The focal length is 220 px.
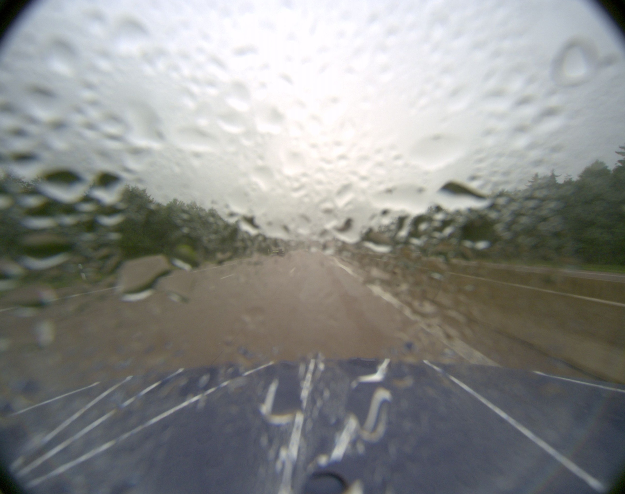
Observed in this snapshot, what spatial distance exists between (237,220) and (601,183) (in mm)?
85532

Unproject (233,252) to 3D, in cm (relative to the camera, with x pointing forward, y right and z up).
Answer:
(6997, -2570, -110)

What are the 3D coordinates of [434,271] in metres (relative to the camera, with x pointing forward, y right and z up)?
(10.03, 5.50, -1.02)

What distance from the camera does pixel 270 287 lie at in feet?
30.6

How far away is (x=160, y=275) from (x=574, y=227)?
5727cm

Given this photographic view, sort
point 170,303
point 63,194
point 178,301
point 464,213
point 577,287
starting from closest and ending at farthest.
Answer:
point 577,287
point 170,303
point 178,301
point 63,194
point 464,213

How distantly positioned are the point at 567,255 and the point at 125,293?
56.3m

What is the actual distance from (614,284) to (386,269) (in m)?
10.8

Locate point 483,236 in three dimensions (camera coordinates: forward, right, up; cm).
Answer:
(5592, 4336, 334)

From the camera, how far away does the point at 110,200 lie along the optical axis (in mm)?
36595

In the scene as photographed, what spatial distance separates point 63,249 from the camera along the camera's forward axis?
23.9 m

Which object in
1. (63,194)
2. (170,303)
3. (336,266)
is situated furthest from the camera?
(63,194)

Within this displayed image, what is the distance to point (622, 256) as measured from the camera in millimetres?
30257

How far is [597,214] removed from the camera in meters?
33.2

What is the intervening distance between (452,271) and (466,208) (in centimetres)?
7899

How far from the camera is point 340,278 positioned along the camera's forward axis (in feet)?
36.2

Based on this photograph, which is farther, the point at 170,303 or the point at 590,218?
the point at 590,218

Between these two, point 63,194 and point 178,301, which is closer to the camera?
point 178,301

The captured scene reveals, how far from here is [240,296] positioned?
25.5 feet

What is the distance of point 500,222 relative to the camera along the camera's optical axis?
49505 mm

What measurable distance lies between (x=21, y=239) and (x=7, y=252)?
12.9 feet

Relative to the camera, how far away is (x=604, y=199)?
109 feet

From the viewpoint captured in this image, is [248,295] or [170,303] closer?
[170,303]
